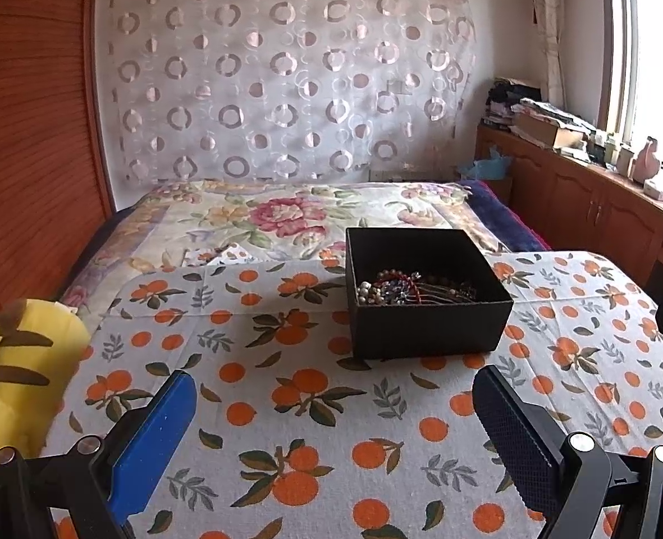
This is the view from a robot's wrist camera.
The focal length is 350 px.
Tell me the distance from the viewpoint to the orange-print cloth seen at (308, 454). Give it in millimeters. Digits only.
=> 201
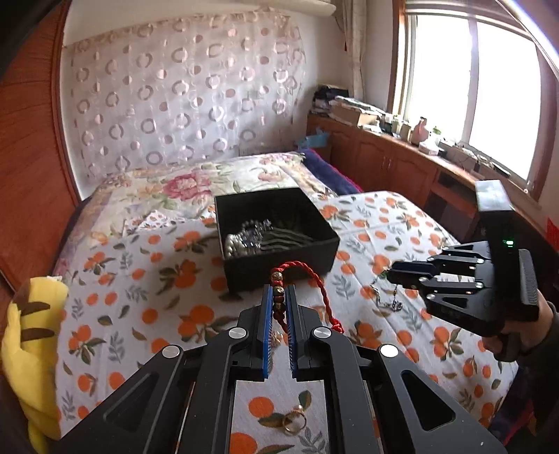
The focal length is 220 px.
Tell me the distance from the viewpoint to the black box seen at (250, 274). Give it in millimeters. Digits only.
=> 219
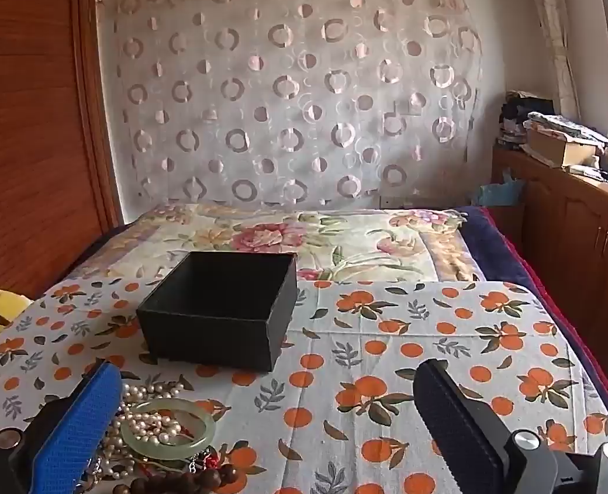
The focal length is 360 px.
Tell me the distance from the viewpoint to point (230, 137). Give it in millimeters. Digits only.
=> 2117
